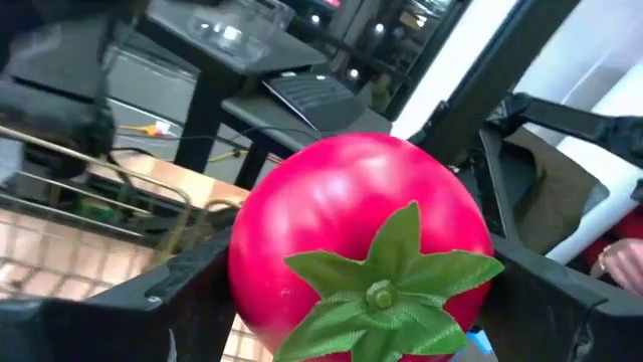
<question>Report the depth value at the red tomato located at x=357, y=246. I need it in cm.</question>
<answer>about 7.0 centimetres</answer>
